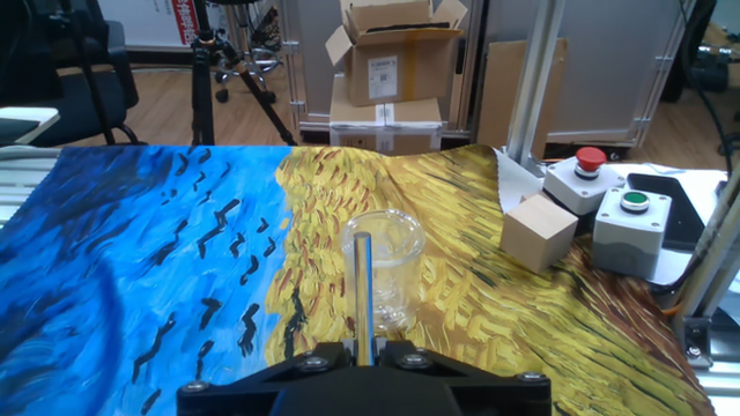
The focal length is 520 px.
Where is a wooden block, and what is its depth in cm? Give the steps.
Pixel: (538, 232)
Edges: (518, 260), (556, 204)
Apparent size = sqrt((556 - 518)**2 + (260 - 204)**2) = 68 px
True size ~ 7.9 cm
Distance from the camera = focal length * true size / apparent size = 520 * 7.9 / 68 = 60.4 cm
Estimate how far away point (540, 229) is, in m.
0.594
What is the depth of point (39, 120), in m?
1.050
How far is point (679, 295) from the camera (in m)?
0.534
